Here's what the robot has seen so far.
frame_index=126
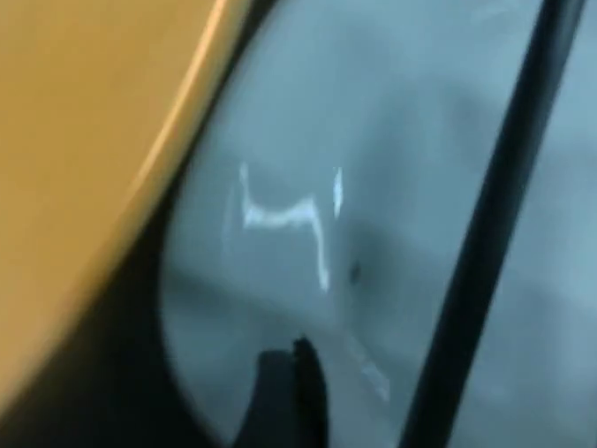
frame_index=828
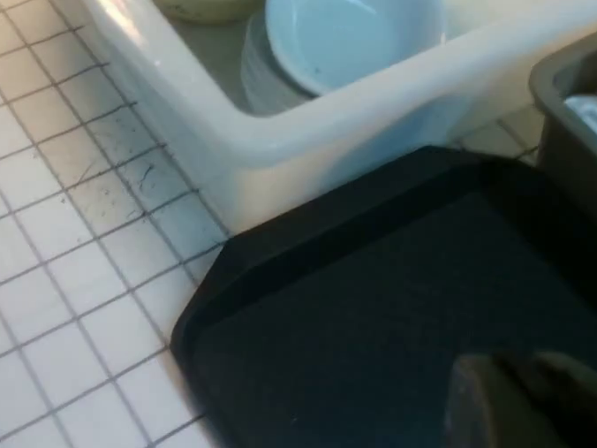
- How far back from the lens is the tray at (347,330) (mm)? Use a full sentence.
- Looking through the camera, the tray at (347,330) is about 493mm away.
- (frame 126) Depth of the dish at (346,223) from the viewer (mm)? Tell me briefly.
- The dish at (346,223) is at a depth of 149mm.
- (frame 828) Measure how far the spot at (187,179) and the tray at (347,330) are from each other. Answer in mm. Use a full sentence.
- The real-world distance between the spot at (187,179) and the tray at (347,330) is approximately 146mm.
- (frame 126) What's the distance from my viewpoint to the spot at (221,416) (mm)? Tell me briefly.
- The spot at (221,416) sits 151mm from the camera.
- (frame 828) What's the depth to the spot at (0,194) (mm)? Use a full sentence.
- Looking through the camera, the spot at (0,194) is about 510mm away.
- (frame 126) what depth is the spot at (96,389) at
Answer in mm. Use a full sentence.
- The camera's distance to the spot at (96,389) comes out to 152mm.
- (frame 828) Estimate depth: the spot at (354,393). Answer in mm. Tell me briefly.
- The camera is separated from the spot at (354,393) by 472mm.
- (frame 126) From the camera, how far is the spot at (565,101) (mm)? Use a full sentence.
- The image puts the spot at (565,101) at a depth of 151mm.
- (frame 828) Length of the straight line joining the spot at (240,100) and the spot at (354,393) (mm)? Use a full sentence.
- The direct distance between the spot at (240,100) and the spot at (354,393) works out to 228mm.
